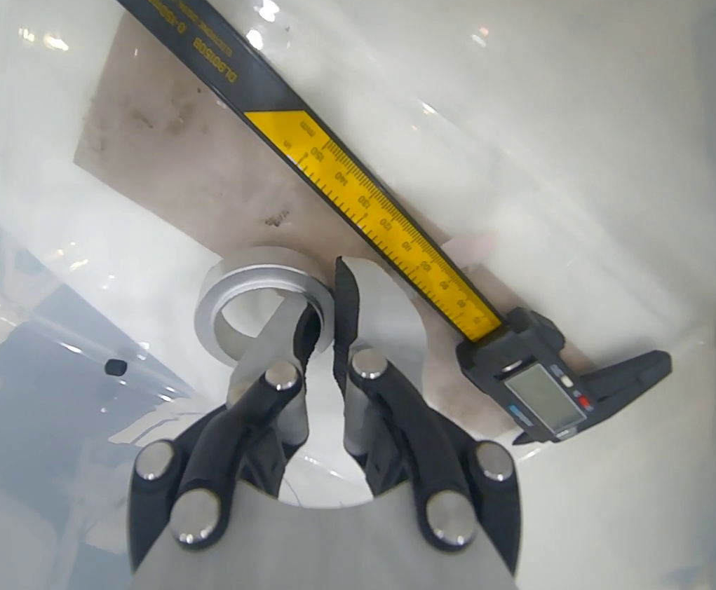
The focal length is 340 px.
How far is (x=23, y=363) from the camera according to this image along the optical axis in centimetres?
13.2

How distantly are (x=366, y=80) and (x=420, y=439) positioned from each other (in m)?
0.092

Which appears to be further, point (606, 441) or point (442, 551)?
point (606, 441)

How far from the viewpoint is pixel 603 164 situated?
10.3cm

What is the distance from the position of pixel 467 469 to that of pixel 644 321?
0.112 metres

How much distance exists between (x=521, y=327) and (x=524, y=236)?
0.031 m

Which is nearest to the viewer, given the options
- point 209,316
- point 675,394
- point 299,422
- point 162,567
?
point 162,567

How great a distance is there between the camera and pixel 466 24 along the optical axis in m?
0.084

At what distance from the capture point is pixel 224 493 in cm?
5.9

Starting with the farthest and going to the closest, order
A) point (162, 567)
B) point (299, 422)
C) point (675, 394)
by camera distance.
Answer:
point (675, 394)
point (299, 422)
point (162, 567)

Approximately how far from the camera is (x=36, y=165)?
0.099 metres

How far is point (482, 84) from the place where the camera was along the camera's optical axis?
0.300 feet

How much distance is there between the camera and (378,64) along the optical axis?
88 mm

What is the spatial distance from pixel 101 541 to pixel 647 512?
305mm

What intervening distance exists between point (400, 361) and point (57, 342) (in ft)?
0.514

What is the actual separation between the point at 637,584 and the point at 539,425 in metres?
0.310

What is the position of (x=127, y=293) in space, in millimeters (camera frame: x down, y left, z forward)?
(-1, 93, 127)

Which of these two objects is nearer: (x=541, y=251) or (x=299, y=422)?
(x=299, y=422)

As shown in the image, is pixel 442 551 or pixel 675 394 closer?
pixel 442 551

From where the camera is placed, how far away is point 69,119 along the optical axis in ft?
0.303

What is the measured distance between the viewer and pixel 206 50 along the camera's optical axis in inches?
3.11

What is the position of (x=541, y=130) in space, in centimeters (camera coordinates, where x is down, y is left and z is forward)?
(-4.7, -5.3, 9.8)

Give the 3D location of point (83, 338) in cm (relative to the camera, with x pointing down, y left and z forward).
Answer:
(2.0, 12.4, 14.0)
